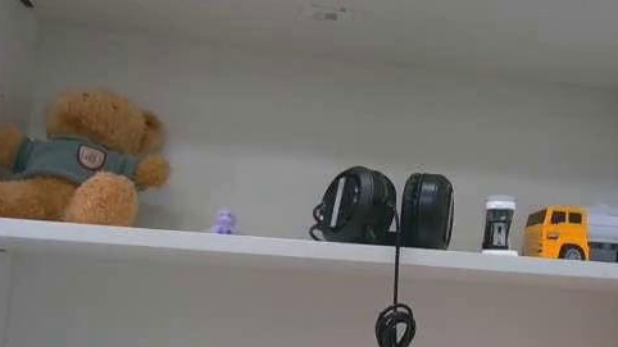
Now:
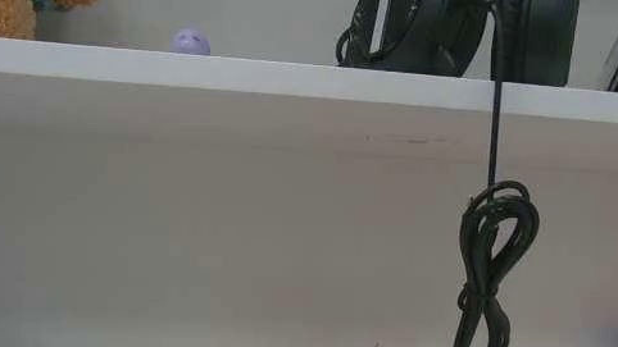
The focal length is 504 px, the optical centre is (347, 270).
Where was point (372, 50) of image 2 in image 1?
[332, 225]
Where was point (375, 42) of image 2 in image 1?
[333, 221]
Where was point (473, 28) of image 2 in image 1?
[387, 216]
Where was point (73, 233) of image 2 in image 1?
[129, 329]
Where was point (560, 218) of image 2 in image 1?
[471, 317]
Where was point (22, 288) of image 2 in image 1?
out of view
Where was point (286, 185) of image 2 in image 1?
[279, 295]
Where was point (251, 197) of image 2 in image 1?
[255, 304]
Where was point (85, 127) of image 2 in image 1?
[149, 260]
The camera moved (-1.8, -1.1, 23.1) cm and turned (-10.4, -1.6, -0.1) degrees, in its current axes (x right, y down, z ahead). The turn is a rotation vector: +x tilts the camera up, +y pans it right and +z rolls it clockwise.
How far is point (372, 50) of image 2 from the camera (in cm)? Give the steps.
Same point in image 1: (332, 225)
Lens distortion: small
Corrected for the turn = (332, 225) rotated by (10.4, 1.6, 0.1) degrees = (346, 130)
Disparity in y = 130 - 50 = 80 px
Pixels from centre = 130 - 270 = -140 px
Depth = (focal length × move down - pixels from centre × move ahead) / disparity = (504 × (-1.1) - (-140) × 23.1) / 80 = (-554.4 - (-3234)) / 80 = 2679.6 / 80 = 33.5 cm
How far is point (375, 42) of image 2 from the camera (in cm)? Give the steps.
Same point in image 1: (333, 221)
Lens distortion: small
Corrected for the turn = (333, 221) rotated by (10.4, 1.6, 0.1) degrees = (347, 126)
Disparity in y = 126 - 42 = 84 px
Pixels from centre = 126 - 270 = -144 px
Depth = (focal length × move down - pixels from centre × move ahead) / disparity = (504 × (-1.1) - (-144) × 23.1) / 84 = (-554.4 - (-3326.4)) / 84 = 2772 / 84 = 33.0 cm
